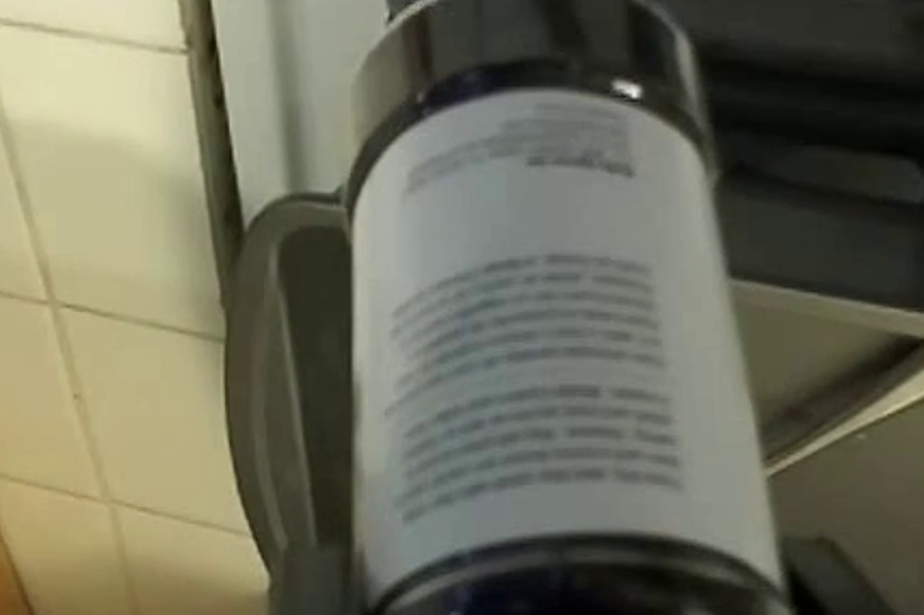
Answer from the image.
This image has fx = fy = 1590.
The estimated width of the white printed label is four centimetres.
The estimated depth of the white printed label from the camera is fifteen centimetres.
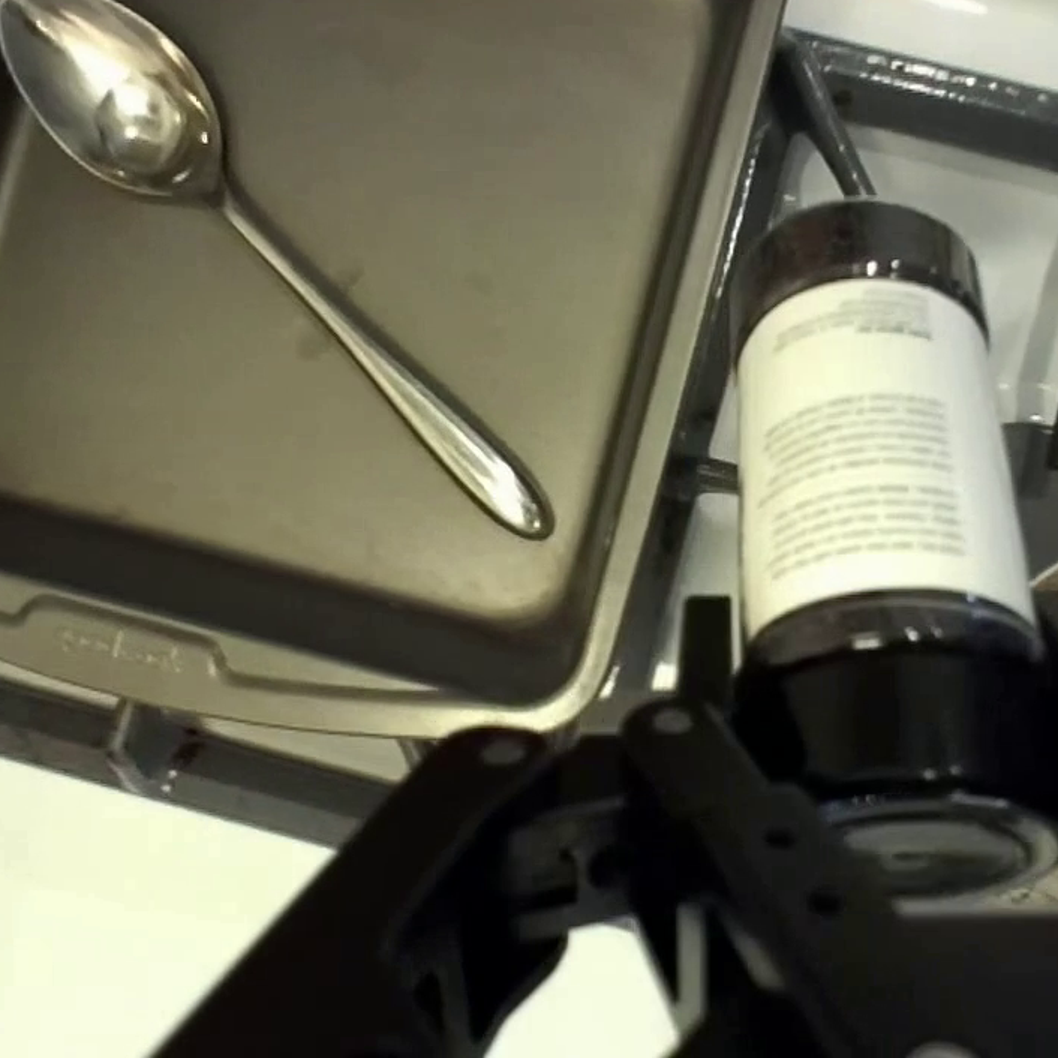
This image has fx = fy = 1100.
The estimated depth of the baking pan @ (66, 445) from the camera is thirty centimetres.
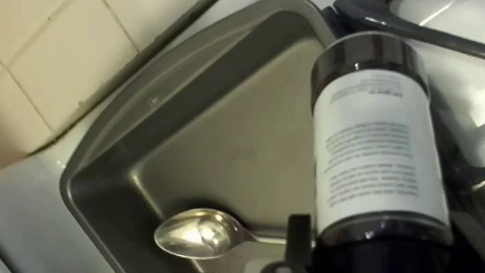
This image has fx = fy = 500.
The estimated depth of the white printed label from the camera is fifteen centimetres.
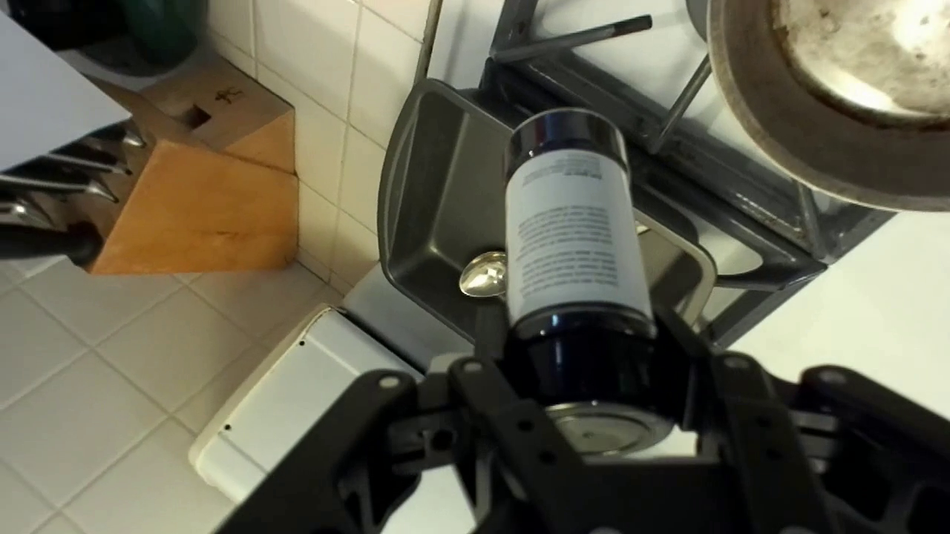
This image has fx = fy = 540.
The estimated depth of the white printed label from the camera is fourteen centimetres.
